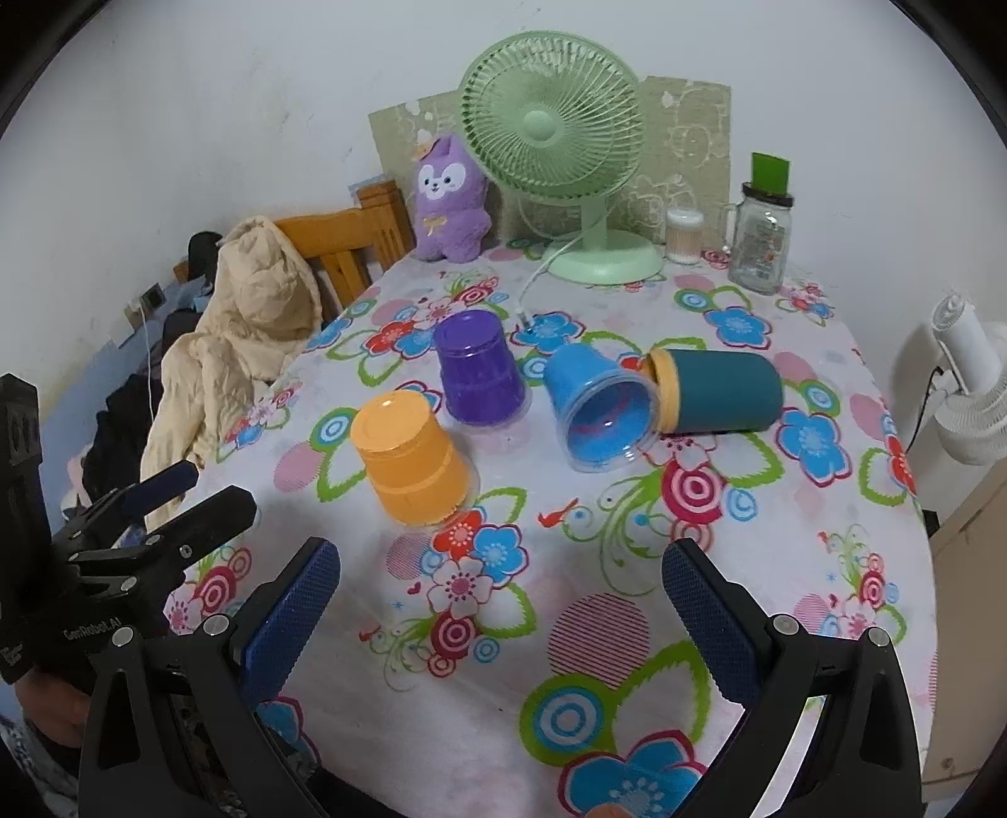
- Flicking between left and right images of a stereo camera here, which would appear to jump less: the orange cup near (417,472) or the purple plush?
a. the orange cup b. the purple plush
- b. the purple plush
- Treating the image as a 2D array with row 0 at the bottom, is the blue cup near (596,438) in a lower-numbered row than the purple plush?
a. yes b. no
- a. yes
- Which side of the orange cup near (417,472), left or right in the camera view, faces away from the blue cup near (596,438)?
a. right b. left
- b. left
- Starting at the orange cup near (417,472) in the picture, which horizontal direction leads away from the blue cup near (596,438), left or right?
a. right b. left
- b. left
